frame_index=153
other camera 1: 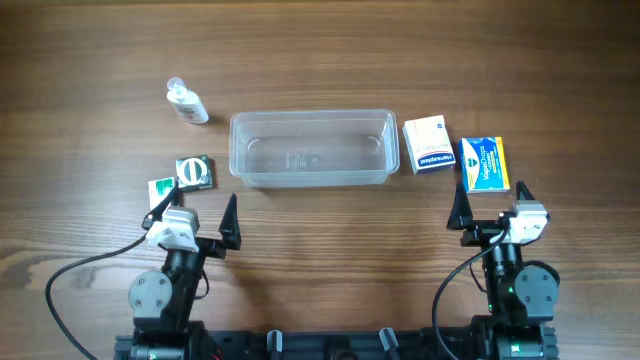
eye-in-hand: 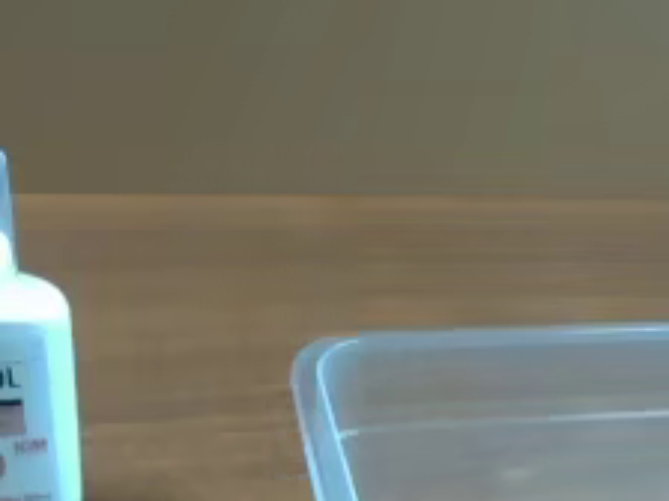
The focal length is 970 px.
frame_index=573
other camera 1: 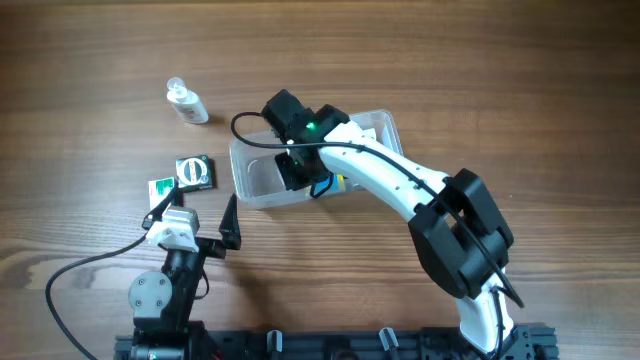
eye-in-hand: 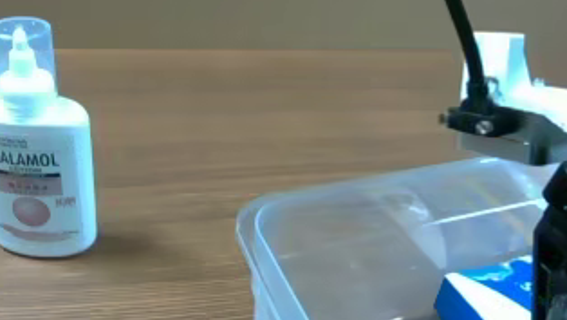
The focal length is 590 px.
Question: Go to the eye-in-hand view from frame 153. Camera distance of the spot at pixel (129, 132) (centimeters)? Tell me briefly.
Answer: 60.7 centimeters, roughly.

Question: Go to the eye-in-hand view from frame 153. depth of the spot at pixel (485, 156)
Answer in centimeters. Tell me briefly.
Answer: 65.1 centimeters.

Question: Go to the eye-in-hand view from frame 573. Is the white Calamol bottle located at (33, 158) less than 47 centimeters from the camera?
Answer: yep

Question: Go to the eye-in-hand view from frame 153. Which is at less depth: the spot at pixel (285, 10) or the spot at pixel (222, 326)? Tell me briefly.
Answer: The spot at pixel (222, 326) is nearer.

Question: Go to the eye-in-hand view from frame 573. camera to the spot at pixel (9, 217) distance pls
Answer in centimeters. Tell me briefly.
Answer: Close to 32.7 centimeters.

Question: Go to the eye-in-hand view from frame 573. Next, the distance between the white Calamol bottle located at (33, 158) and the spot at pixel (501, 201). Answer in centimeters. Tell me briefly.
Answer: It comes to 25.1 centimeters.

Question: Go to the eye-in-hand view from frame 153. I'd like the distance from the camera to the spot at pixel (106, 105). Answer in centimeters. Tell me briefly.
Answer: 59.7 centimeters from the camera.

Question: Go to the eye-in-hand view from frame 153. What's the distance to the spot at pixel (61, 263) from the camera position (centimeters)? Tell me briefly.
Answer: Roughly 53.3 centimeters.

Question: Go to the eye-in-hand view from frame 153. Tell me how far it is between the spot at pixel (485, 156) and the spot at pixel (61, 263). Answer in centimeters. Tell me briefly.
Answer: I'd say 28.5 centimeters.

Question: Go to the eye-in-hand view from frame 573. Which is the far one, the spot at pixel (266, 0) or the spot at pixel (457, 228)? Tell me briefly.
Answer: The spot at pixel (266, 0), I'd say.

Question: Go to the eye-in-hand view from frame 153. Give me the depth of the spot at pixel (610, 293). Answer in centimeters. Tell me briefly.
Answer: I'd say 54.7 centimeters.

